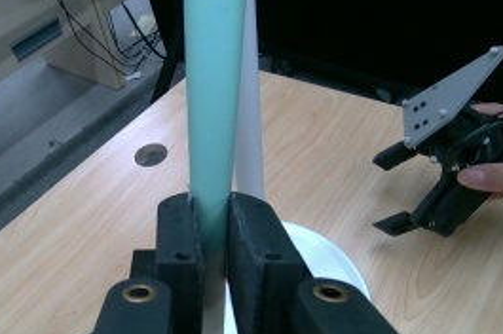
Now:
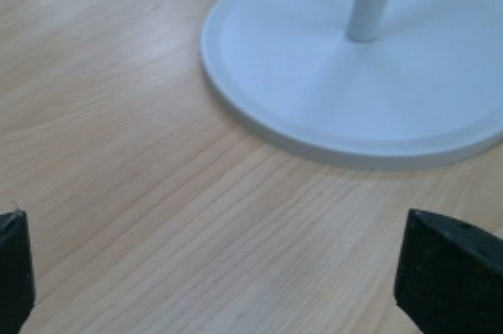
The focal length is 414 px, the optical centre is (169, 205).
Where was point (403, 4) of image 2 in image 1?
hidden
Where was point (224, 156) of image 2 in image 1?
out of view
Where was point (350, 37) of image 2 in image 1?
hidden
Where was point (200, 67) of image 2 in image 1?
out of view
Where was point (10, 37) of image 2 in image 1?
[26, 315]
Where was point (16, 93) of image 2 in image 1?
out of view
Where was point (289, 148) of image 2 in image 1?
out of view
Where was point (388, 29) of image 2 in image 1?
hidden
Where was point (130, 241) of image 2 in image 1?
out of view
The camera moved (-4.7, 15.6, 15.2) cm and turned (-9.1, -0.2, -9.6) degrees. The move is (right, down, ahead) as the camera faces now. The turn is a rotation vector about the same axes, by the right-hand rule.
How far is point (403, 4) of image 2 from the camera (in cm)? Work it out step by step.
Same point in image 1: hidden, so can't triangulate
Depth ≈ 28.4 cm
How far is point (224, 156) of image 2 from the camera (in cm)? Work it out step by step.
Same point in image 1: out of view, so can't triangulate
Depth ≈ 23.8 cm
